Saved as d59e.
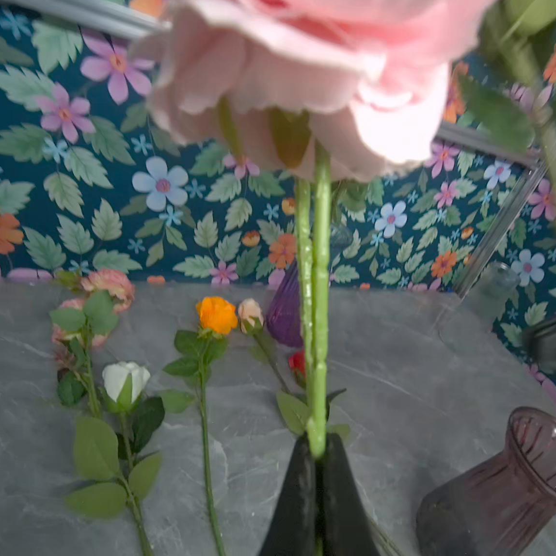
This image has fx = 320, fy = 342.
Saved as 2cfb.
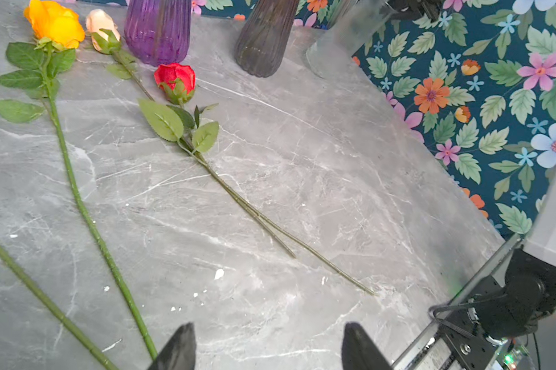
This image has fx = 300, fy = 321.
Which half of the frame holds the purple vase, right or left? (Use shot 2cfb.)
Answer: Left
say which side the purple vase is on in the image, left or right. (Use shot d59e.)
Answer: Right
